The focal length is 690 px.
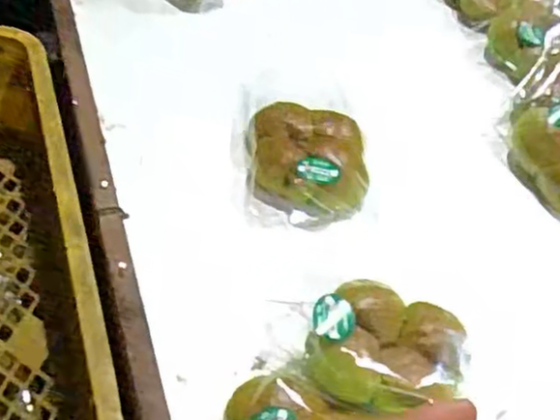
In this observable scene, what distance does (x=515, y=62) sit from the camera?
2.626 feet

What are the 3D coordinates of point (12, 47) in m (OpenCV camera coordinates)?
(-0.303, -0.184, 0.795)

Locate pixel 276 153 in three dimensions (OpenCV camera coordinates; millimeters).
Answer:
(-3, -50, 619)

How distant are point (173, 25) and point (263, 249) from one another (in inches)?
13.18

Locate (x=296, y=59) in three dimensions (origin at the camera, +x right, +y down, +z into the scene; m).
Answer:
(0.018, -0.168, 0.775)

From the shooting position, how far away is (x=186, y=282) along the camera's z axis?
1.788 feet

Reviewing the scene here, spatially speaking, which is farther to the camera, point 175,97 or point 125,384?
point 175,97

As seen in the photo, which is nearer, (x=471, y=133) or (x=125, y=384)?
(x=125, y=384)

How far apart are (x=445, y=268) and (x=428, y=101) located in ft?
0.74

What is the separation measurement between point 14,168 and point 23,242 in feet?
0.39

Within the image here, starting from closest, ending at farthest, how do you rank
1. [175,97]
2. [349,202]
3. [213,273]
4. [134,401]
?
1. [134,401]
2. [213,273]
3. [349,202]
4. [175,97]

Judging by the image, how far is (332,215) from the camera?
61.1cm

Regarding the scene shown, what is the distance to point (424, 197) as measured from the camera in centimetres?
65.2

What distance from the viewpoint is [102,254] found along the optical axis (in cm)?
54.1

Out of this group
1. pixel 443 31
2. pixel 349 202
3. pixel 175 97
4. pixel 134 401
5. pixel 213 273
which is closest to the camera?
pixel 134 401

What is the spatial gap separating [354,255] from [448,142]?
197 mm

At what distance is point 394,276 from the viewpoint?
580 mm

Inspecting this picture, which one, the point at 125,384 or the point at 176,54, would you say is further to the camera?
the point at 176,54

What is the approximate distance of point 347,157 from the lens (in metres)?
0.63

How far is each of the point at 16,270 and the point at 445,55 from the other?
53.7 centimetres

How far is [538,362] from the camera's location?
55.2 centimetres

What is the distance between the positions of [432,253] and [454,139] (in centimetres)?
16.0

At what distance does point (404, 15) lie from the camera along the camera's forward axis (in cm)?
88.3
